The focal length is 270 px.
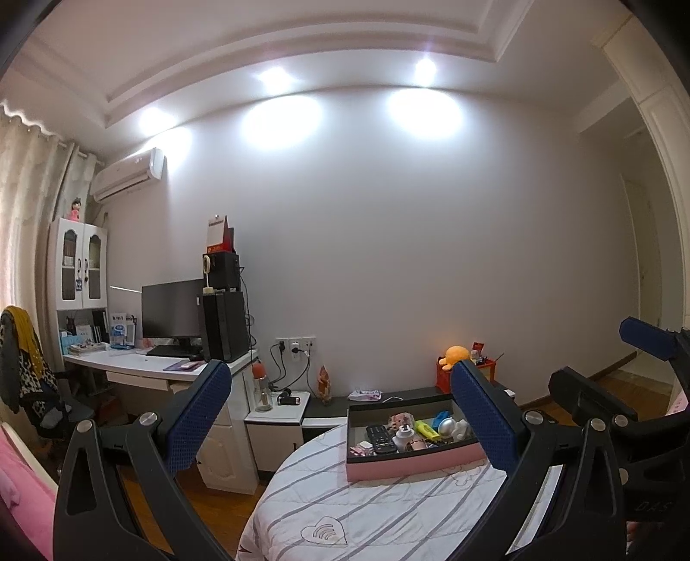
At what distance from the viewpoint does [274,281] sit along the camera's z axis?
5.211 feet

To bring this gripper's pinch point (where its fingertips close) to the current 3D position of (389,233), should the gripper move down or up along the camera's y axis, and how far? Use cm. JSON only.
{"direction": "up", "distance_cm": 34.2}

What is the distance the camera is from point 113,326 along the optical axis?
1.58 m

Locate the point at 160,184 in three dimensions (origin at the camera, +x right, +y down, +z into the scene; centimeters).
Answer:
(-141.0, -78.4, 165.7)

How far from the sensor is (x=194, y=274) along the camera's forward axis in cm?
161.3

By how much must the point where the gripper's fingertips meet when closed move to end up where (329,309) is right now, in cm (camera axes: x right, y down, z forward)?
(-5.0, 11.7, 144.2)

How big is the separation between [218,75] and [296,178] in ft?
3.28

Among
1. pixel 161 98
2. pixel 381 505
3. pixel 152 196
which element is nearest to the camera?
pixel 381 505

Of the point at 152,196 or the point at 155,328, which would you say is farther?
the point at 152,196

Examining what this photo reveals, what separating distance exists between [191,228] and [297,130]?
101.0 centimetres

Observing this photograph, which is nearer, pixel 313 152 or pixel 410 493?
pixel 410 493

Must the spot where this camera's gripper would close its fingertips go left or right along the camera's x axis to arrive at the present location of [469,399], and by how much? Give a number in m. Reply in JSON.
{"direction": "right", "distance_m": 0.052}

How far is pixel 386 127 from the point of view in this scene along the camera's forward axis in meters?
1.60

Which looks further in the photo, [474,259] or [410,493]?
[474,259]

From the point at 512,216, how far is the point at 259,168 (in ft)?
5.87

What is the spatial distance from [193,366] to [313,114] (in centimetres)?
177.9

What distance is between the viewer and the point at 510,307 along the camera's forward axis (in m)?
1.53

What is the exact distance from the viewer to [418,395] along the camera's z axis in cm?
142.2

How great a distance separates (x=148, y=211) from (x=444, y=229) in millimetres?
2182

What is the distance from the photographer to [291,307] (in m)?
1.58

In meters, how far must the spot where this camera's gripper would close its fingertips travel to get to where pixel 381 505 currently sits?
0.38

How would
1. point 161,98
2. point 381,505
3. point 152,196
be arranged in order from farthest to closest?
point 152,196 → point 161,98 → point 381,505

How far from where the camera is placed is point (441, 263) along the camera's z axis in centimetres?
155.9

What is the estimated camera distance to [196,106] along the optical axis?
1.53 metres

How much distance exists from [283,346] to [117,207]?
6.336 feet

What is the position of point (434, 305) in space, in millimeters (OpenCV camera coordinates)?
(591, 130, 1553)

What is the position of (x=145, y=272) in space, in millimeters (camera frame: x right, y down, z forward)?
(-1456, -84, 1633)
